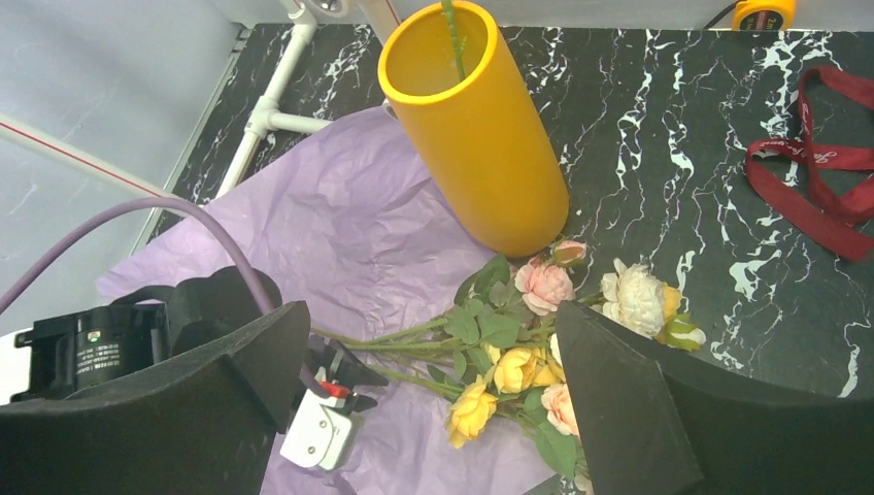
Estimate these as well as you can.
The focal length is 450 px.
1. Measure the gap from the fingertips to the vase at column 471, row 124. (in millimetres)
193 mm
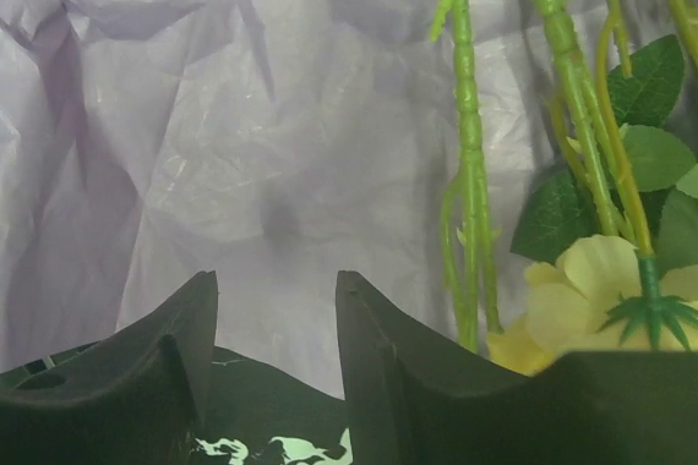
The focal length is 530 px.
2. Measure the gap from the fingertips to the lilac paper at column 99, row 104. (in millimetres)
82 mm
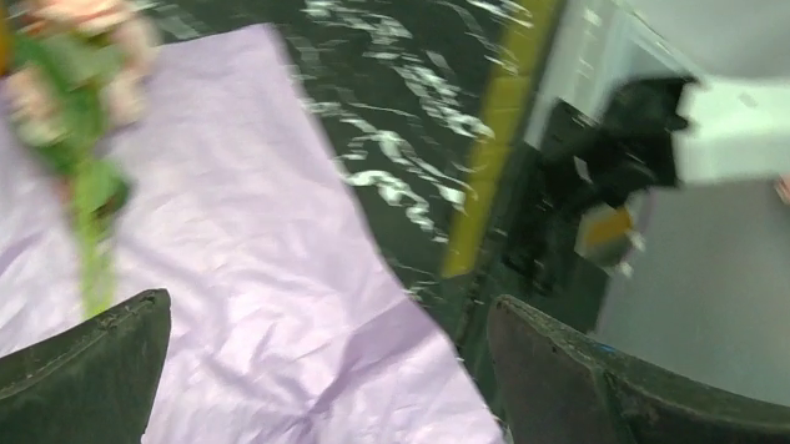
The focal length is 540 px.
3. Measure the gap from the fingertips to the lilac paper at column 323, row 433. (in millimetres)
248 mm
